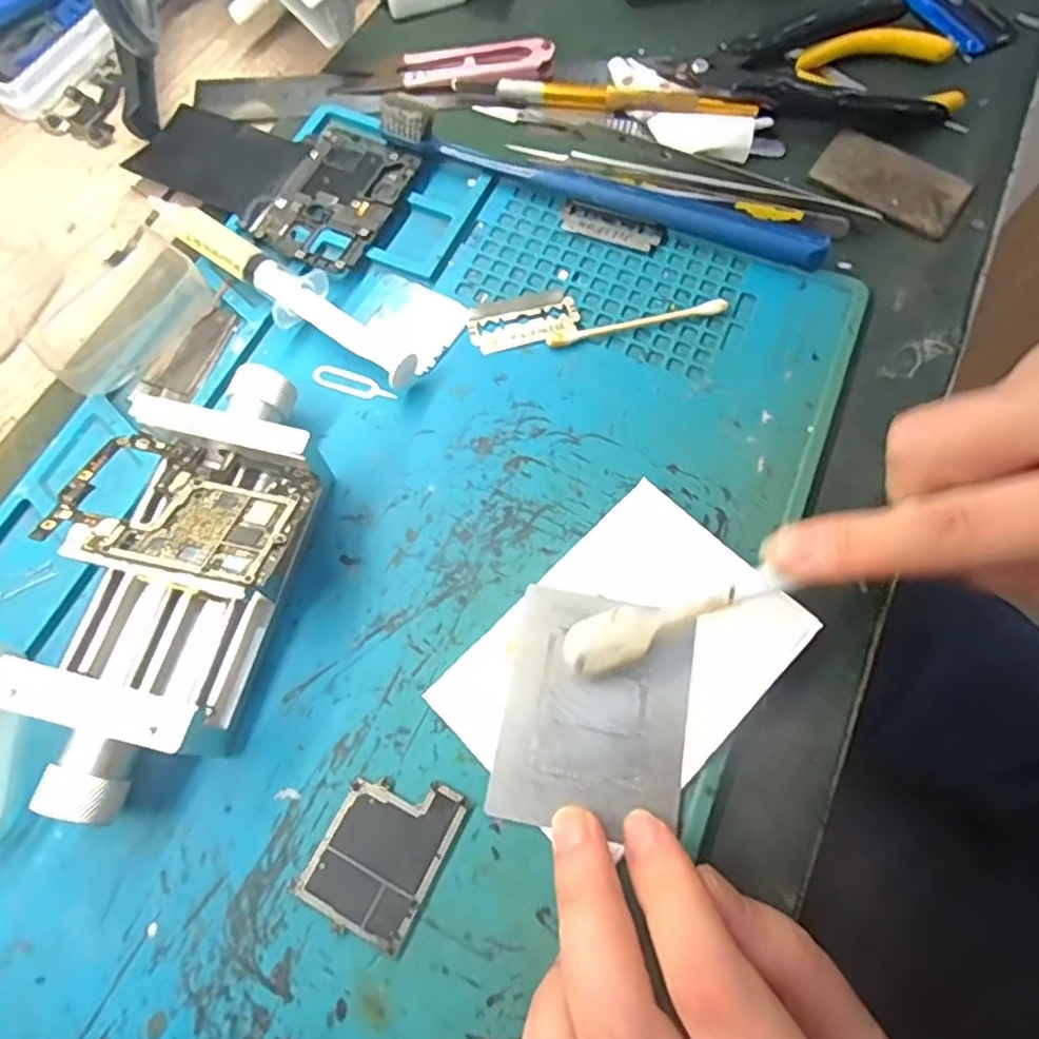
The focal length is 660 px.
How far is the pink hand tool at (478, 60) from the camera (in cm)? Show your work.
Edge pixels: (401, 74), (555, 55)
Real span across the view ≈ 7.1 cm
Span in the image = sqrt((555 - 401)^2 + (74 - 55)^2) = 155 px
Depth = focal length * real span / span in the image = 660 * 7.1 / 155 = 30.2 cm
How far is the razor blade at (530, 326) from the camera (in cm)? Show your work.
Edge pixels: (468, 334), (578, 308)
Real span across the view ≈ 4.3 cm
Span in the image = sqrt((578 - 468)^2 + (334 - 308)^2) = 113 px
Depth = focal length * real span / span in the image = 660 * 4.3 / 113 = 25.1 cm
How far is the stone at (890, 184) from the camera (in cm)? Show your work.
Edge pixels: (822, 152), (958, 216)
Real span across the view ≈ 6.3 cm
Span in the image = sqrt((958 - 822)^2 + (216 - 152)^2) = 150 px
Depth = focal length * real span / span in the image = 660 * 6.3 / 150 = 27.7 cm
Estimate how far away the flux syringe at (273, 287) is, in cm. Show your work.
Edge pixels: (148, 198), (413, 379)
Real span across the view ≈ 12.1 cm
Span in the image = sqrt((413 - 148)^2 + (379 - 198)^2) = 321 px
Depth = focal length * real span / span in the image = 660 * 12.1 / 321 = 24.9 cm
